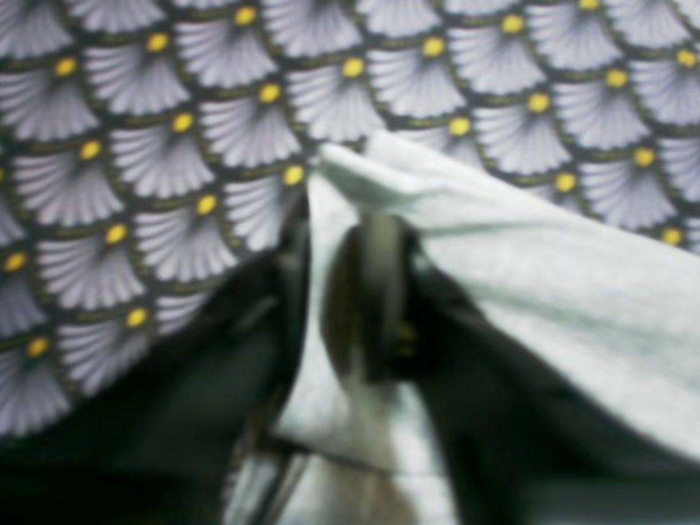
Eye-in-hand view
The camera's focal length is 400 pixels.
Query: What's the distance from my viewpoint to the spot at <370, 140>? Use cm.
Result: Approximately 12.2 cm.
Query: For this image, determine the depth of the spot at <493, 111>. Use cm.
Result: Approximately 12.6 cm.
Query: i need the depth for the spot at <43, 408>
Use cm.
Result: Approximately 10.9 cm.
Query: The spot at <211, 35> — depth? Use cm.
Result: Approximately 12.2 cm.
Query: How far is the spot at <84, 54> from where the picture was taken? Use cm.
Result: Approximately 11.8 cm.
